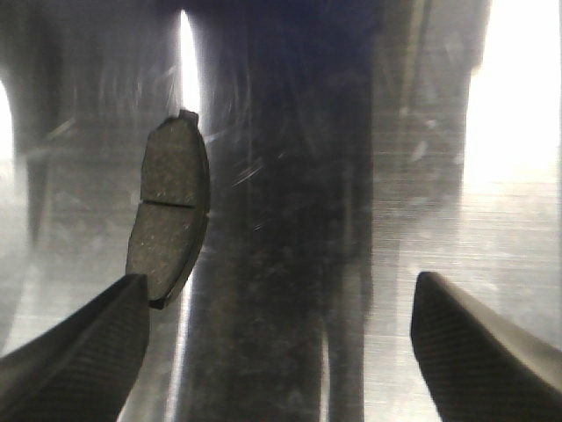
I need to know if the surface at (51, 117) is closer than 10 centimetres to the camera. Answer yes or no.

no

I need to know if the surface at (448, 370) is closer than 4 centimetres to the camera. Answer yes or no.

no

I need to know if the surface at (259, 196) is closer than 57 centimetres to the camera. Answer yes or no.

yes

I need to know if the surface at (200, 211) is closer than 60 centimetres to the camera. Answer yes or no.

yes

